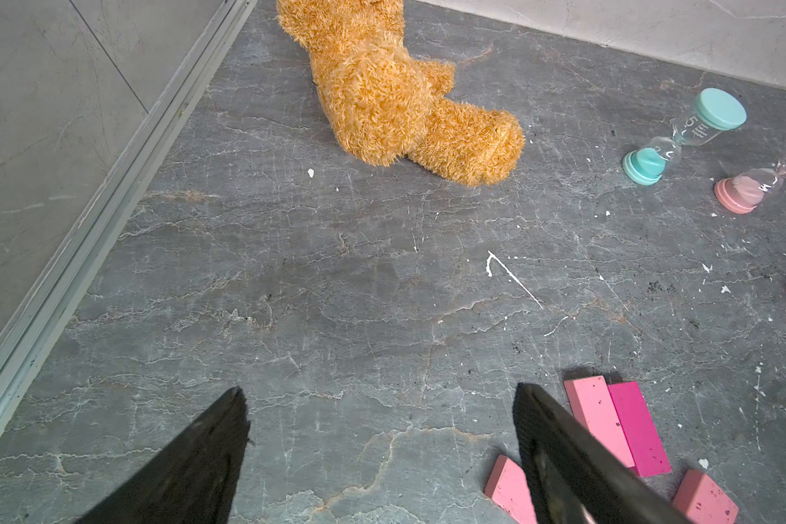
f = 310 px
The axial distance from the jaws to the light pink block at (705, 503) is 0.06 meters.
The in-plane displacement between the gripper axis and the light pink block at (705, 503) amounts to 0.24 meters to the right and 0.18 meters down.
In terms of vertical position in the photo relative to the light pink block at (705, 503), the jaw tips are further up.
